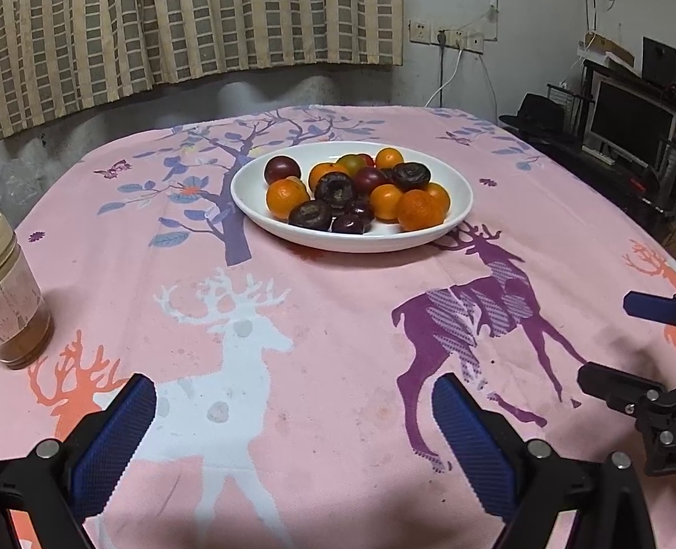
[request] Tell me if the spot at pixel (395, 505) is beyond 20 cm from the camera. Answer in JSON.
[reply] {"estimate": false}
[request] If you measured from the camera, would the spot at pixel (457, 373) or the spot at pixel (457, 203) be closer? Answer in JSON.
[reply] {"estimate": "spot at pixel (457, 373)"}
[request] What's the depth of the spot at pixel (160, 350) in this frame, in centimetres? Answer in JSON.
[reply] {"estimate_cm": 20.4}
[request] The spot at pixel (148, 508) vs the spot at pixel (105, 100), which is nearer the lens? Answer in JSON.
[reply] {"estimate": "spot at pixel (148, 508)"}
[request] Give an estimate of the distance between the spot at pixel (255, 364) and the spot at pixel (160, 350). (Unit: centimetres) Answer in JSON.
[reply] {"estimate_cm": 6.8}
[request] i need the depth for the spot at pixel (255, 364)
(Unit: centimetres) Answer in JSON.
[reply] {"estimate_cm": 20.4}
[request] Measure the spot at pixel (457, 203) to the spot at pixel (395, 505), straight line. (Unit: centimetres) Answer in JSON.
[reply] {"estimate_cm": 29.0}
